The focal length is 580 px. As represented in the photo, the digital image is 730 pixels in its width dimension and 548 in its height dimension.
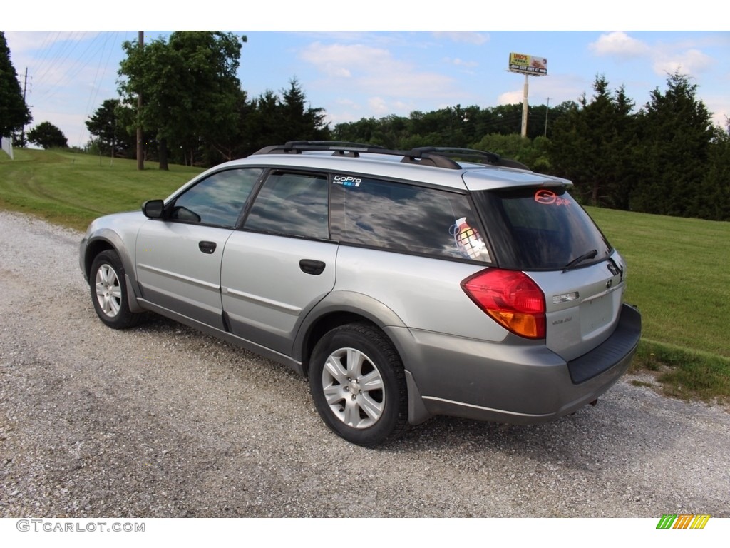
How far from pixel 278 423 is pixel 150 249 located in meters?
2.05

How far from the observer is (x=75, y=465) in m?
3.22

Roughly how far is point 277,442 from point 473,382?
131 centimetres

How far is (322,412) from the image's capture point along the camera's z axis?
3.76m

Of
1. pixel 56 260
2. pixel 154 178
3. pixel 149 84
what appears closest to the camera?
pixel 56 260

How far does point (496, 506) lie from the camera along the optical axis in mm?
3049

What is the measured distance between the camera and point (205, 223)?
4582 mm

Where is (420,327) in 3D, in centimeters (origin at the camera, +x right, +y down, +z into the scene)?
(31, 29, 321)

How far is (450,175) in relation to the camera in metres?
3.43

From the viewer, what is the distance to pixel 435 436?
12.4 ft

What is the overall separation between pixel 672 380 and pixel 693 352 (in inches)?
31.7

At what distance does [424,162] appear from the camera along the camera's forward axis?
372 cm

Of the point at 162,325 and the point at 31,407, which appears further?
the point at 162,325

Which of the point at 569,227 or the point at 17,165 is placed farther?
the point at 17,165

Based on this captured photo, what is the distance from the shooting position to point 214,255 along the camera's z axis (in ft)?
14.4

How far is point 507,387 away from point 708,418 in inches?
86.9

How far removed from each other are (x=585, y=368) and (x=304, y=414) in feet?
6.11

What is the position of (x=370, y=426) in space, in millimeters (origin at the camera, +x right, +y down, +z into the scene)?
(32, 917, 3523)

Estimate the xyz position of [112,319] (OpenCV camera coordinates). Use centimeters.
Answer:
(-237, 43, 550)

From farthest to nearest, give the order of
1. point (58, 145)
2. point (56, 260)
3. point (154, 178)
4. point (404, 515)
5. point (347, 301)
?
1. point (58, 145)
2. point (154, 178)
3. point (56, 260)
4. point (347, 301)
5. point (404, 515)

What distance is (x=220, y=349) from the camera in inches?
203

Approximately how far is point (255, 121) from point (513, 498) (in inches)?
1967

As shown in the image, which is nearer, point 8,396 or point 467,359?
point 467,359
